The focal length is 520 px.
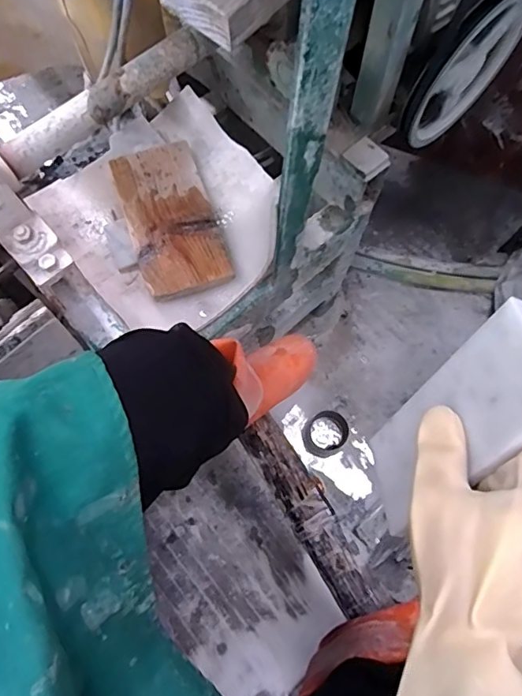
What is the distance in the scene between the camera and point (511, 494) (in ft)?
0.826

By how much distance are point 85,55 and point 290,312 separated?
1.676 feet

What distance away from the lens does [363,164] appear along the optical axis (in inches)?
27.71

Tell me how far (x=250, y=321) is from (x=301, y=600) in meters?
0.558

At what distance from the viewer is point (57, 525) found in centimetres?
33.3

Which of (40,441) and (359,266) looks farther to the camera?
(359,266)

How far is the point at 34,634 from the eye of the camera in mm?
273

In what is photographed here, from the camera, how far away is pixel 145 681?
0.380 m

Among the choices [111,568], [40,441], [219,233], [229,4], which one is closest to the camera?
[40,441]

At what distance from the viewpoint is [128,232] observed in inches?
29.08

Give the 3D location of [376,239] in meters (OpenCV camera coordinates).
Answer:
(0.262, -0.247, 1.199)

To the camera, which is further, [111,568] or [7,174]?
[7,174]

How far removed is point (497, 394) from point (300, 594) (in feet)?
2.708

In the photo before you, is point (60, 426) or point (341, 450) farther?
point (341, 450)

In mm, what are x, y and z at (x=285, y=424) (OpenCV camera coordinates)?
(49, 159, 1083)

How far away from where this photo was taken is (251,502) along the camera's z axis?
3.391 ft

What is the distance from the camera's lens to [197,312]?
726 millimetres

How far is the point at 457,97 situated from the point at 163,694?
0.781m

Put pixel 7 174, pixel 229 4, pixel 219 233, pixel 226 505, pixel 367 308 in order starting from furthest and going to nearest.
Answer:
1. pixel 367 308
2. pixel 226 505
3. pixel 219 233
4. pixel 7 174
5. pixel 229 4

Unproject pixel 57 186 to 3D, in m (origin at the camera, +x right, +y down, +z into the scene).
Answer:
(-0.308, -0.244, 0.781)

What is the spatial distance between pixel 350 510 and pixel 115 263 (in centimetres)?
64.8

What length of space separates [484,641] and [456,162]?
4.036ft

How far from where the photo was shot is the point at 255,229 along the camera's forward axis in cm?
76.0
